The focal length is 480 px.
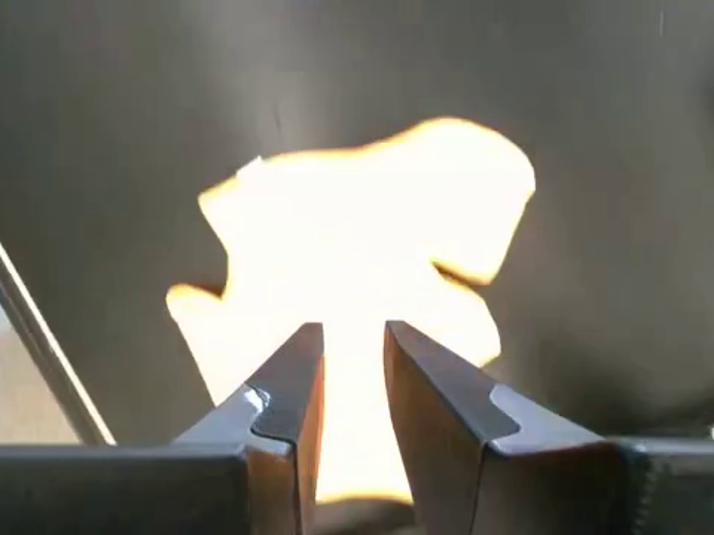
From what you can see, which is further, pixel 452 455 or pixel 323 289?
pixel 323 289

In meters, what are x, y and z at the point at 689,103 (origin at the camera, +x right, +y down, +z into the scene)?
(0.197, -0.098, 0.300)

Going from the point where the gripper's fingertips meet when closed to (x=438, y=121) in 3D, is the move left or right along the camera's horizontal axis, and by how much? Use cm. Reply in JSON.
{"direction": "right", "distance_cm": 4.8}

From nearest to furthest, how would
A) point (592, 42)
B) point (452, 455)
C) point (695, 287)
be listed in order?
point (452, 455) → point (592, 42) → point (695, 287)

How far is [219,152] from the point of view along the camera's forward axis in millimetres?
313

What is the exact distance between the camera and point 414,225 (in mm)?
297

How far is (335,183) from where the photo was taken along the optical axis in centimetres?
30.6

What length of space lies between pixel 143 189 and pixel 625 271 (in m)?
0.322

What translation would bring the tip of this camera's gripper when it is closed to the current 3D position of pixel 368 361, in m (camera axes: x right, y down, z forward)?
(0.005, 0.043, 0.202)

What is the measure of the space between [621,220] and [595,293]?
1.92 inches

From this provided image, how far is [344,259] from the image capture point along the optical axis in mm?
300

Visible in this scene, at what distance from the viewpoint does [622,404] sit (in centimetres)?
34.2

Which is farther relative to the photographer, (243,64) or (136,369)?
(136,369)

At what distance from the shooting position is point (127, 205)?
323mm

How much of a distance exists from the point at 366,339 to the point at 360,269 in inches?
1.77

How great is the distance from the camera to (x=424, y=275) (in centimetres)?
29.9

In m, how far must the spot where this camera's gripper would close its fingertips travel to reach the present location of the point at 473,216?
0.200

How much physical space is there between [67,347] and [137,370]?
5.6cm

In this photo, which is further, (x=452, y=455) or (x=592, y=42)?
(x=592, y=42)

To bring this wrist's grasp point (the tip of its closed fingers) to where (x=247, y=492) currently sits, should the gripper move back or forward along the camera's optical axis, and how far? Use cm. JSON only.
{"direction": "back", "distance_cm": 7.6}

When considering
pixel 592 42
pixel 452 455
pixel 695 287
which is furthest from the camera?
pixel 695 287

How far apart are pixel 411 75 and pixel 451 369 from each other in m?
0.258

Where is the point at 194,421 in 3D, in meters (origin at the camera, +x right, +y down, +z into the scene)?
(-0.123, 0.116, 0.356)

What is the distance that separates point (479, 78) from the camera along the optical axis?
0.984ft

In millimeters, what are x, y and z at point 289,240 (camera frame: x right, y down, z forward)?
(-44, -18, 307)

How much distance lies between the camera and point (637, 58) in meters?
0.295

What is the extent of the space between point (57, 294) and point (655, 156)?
1.350ft
